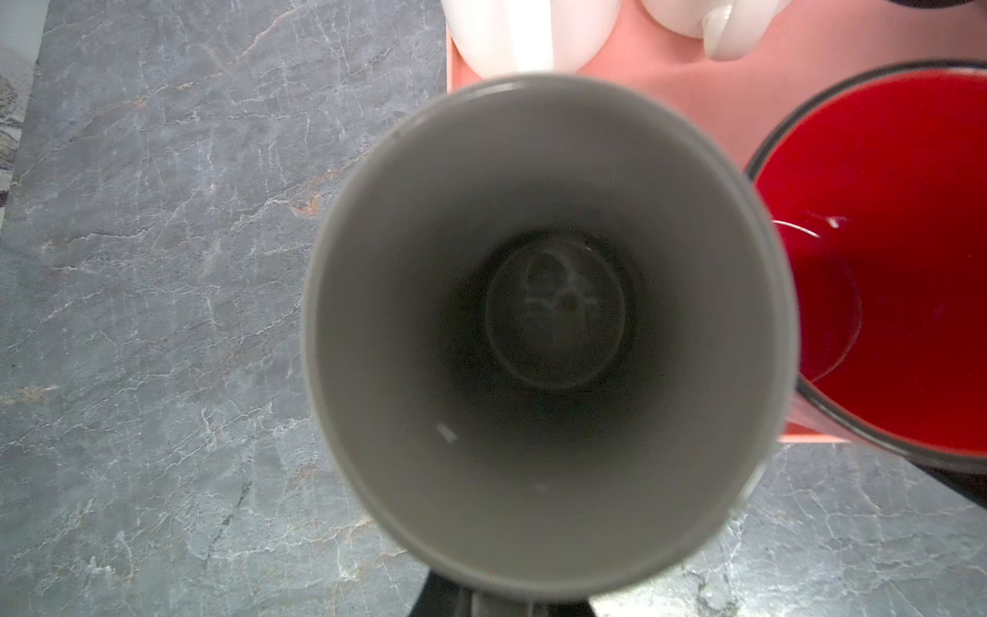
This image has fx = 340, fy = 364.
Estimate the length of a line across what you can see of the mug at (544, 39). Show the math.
Real span ≈ 7.9 cm
Edge pixels: (453, 39), (606, 39)
Span in the image = 606 − 453 = 153 px
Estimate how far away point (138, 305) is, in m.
0.234
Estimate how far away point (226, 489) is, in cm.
20.3
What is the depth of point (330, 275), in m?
0.063
